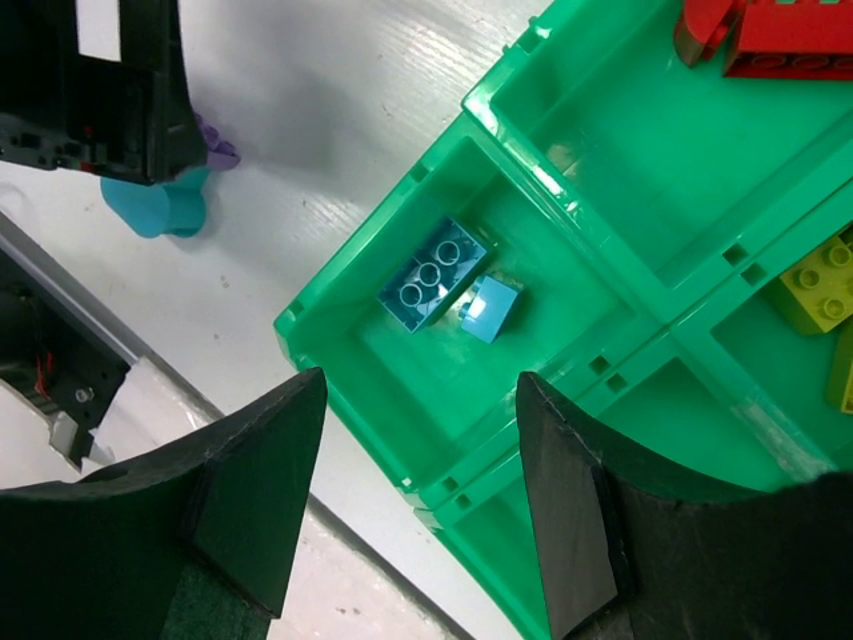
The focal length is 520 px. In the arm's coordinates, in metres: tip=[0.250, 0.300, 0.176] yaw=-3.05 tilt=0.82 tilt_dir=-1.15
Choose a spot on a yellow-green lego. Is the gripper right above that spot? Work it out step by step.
Yellow-green lego: pixel (813, 294)
Spot straight below the gripper: (521, 321)
Offset right in the image: about 0.134 m
Offset up in the image: about 0.020 m
Image right, in the arm's axes = (cos(yaw), sin(yaw)) = (cos(-3.05), sin(-3.05)) = (-0.996, -0.091)
Image up, in the arm's axes = (-sin(yaw), cos(yaw)) = (0.091, -0.996)
Move = offset right * image right + offset up * image up = 0.134 * (-0.996, -0.091) + 0.020 * (0.091, -0.996) = (-0.132, -0.032) m
Target = tip + move = (0.250, 0.300) + (-0.132, -0.032) = (0.118, 0.268) m
Distance to move = sqrt((-0.132)^2 + (-0.032)^2) = 0.136 m
Lined up (within 0.02 m)? 0.136 >= 0.02, so no
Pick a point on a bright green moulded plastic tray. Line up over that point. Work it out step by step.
Bright green moulded plastic tray: pixel (632, 186)
Spot straight below the gripper: (521, 321)
Offset right in the image: about 0.058 m
Offset up in the image: about 0.072 m
Image right, in the arm's axes = (cos(yaw), sin(yaw)) = (cos(-3.05), sin(-3.05)) = (-0.996, -0.091)
Image up, in the arm's axes = (-sin(yaw), cos(yaw)) = (0.091, -0.996)
Move = offset right * image right + offset up * image up = 0.058 * (-0.996, -0.091) + 0.072 * (0.091, -0.996) = (-0.051, -0.077) m
Target = tip + move = (0.250, 0.300) + (-0.051, -0.077) = (0.199, 0.223) m
Distance to move = sqrt((-0.051)^2 + (-0.077)^2) = 0.092 m
Already lined up (within 0.02 m)? 0.092 >= 0.02, so no
